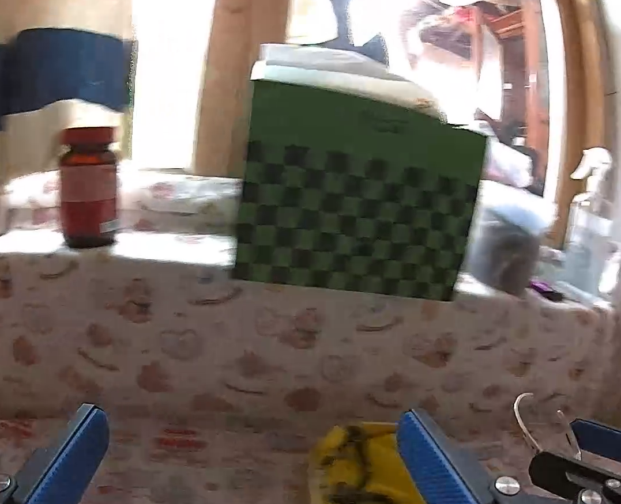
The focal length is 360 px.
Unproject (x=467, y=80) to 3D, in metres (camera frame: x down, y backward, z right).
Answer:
(-0.569, -0.979, 0.527)

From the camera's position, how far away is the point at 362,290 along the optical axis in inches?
9.85

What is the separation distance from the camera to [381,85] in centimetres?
24.6

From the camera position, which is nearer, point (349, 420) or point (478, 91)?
point (349, 420)

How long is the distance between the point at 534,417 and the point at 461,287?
22.6 cm

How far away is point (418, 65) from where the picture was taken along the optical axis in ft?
3.52

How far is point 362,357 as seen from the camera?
0.29 metres

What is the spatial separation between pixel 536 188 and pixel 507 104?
54.4cm

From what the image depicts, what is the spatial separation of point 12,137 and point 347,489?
1.149 feet

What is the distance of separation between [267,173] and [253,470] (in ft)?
0.71

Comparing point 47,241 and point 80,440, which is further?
point 47,241

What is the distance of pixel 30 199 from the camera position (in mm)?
296

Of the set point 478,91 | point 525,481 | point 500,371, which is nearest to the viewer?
point 525,481

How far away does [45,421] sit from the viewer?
23.6cm

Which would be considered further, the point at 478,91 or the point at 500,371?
the point at 478,91

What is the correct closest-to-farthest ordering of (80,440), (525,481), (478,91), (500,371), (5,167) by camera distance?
(80,440)
(5,167)
(525,481)
(500,371)
(478,91)

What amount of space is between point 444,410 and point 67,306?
374mm

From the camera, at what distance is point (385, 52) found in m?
0.71

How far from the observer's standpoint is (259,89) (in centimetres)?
20.0

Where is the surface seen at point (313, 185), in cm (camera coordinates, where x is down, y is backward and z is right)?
(-4.2, -22.2, 0.3)

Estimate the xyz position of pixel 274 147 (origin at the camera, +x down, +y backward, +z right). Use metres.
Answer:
(-0.065, -0.212, -0.020)

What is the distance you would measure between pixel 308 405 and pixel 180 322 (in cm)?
13.7

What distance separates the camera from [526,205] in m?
0.31
